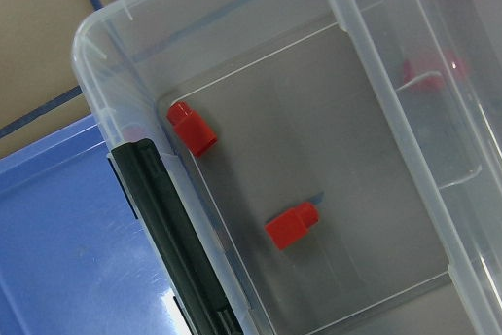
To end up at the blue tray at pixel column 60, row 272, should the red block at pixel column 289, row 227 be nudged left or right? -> Left.
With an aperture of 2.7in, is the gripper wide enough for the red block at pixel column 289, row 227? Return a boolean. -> True
